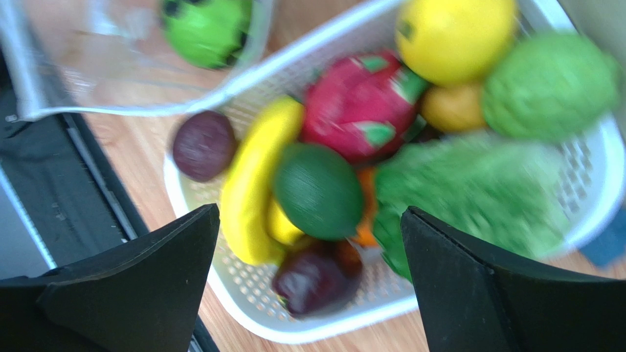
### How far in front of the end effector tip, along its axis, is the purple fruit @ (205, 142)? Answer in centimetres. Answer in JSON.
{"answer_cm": 10.3}

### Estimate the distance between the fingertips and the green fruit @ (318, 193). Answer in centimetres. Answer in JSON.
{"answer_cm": 8.6}

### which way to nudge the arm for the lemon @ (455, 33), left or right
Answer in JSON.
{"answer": "right"}

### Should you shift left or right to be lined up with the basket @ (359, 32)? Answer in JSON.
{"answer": "right"}

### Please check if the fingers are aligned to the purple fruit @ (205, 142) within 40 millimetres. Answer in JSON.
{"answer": false}

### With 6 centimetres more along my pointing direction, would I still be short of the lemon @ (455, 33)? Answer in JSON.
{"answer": true}

